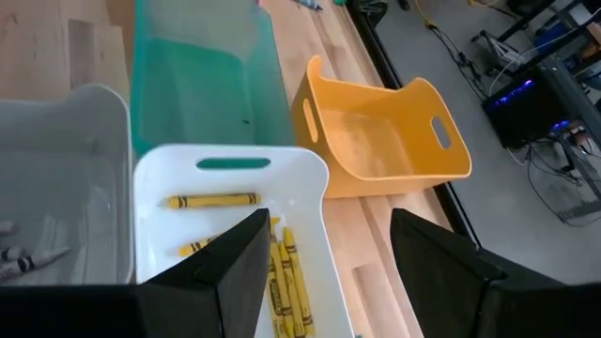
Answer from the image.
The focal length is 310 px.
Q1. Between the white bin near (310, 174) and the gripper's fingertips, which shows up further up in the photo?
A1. The white bin near (310, 174).

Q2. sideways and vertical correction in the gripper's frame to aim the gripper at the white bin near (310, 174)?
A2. Left 0.8 cm, then down 3.8 cm.

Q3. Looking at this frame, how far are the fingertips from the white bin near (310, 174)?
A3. Approx. 14.5 cm.

